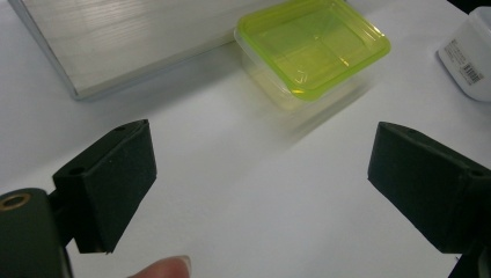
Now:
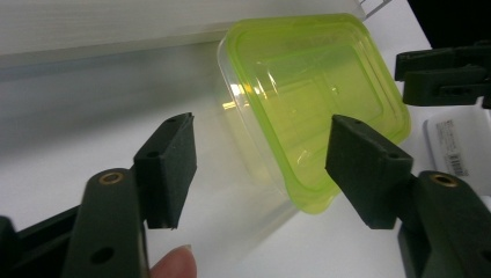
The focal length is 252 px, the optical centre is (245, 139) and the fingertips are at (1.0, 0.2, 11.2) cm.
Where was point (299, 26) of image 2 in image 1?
[283, 9]
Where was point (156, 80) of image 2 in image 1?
[207, 68]
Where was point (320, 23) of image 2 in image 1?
[299, 4]
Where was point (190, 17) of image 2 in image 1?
[218, 29]
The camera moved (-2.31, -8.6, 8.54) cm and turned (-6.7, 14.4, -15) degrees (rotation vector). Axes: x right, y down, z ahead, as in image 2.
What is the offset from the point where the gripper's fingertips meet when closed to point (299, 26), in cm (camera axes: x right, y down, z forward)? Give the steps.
Same point in image 1: (283, 9)
Lens distortion: small
Corrected for the turn = (283, 9) rotated by (6.7, -14.4, 15) degrees = (258, -20)
Parallax in y = -20 - 26 = -46 px
Pixels from centre = -20 - 139 = -159 px
Depth = (focal length * move down - pixels from centre * move ahead) / parallax = (252 * (-8.6) - (-159) * 8.54) / (-46) = (-2167.2 - (-1357.86)) / (-46) = -809.34 / (-46) = 17.6 cm
Right of the camera = (x - centre x) * depth / focal length = (299 - 245) * 17.6 / 252 = 3.8 cm
Down from the camera = (y - centre y) * depth / focal length = (26 - 139) * 17.6 / 252 = -7.9 cm
From the fingertips = (right, down, depth) - fingertips = (3.8, -7.9, 17.6) - (1.0, 0.2, 11.2) = (2.8, -8.1, 6.4) cm
Between the fingers? no
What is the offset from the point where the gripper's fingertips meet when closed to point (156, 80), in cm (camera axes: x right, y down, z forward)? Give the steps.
Same point in image 1: (207, 68)
Lens distortion: small
Corrected for the turn = (207, 68) rotated by (6.7, -14.4, 15) degrees = (162, 12)
Parallax in y = 12 - 80 = -68 px
Pixels from centre = 12 - 139 = -127 px
Depth = (focal length * move down - pixels from centre * move ahead) / parallax = (252 * (-8.6) - (-127) * 8.54) / (-68) = (-2167.2 - (-1084.58)) / (-68) = -1082.62 / (-68) = 15.9 cm
Right of the camera = (x - centre x) * depth / focal length = (156 - 245) * 15.9 / 252 = -5.6 cm
Down from the camera = (y - centre y) * depth / focal length = (80 - 139) * 15.9 / 252 = -3.7 cm
From the fingertips = (right, down, depth) - fingertips = (-5.6, -3.7, 15.9) - (1.0, 0.2, 11.2) = (-6.6, -3.9, 4.7) cm
Between the fingers? no
